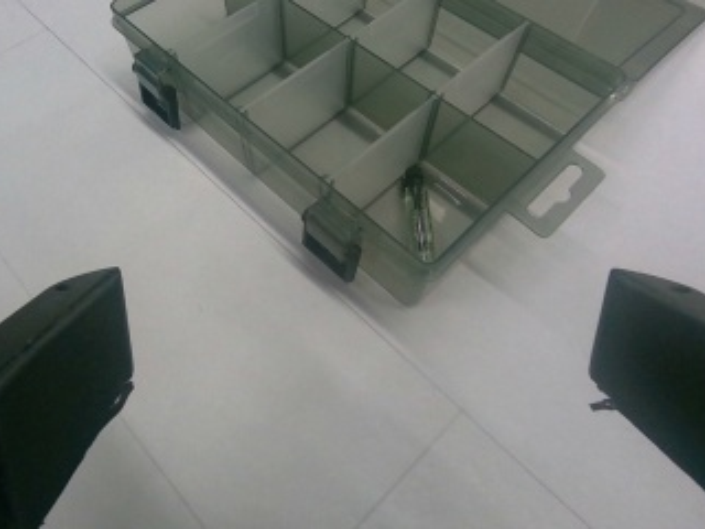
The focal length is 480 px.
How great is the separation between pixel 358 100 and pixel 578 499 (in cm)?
18.9

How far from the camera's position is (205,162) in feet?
0.742

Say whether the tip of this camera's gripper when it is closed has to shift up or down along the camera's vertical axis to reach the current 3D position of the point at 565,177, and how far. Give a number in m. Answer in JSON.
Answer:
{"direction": "up", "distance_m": 0.040}

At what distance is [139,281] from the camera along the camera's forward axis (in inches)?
7.73

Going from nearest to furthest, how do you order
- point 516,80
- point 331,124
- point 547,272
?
1. point 547,272
2. point 331,124
3. point 516,80

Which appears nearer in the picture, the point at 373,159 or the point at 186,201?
the point at 373,159

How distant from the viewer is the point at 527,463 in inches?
6.87

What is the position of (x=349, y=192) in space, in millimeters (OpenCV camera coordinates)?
(-2, -28, 191)

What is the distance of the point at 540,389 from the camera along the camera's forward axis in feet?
0.614

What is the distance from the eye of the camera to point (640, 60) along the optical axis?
271 millimetres

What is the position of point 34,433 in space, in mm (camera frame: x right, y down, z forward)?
(-42, 23, 60)

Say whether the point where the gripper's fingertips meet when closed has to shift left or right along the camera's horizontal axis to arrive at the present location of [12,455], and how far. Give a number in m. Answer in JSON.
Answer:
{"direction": "left", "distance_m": 0.042}

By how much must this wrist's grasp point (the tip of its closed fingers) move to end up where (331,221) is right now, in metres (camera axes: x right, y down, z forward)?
(-0.008, -0.022, 0.063)

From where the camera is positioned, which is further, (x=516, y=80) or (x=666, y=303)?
(x=516, y=80)

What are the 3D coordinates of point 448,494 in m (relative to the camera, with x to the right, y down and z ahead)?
(0.033, 0.079, 0.168)

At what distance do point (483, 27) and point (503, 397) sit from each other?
175 mm

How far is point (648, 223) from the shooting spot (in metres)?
0.224

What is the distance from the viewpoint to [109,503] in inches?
6.22

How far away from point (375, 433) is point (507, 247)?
0.322 ft

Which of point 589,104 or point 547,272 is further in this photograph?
point 589,104

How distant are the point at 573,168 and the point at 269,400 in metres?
0.151

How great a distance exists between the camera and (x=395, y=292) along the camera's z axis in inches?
7.55

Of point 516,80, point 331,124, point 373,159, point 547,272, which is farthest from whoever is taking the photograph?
point 516,80

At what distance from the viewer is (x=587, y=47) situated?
275 mm

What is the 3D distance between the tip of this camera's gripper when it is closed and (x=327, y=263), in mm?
84

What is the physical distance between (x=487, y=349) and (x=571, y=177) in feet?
0.247
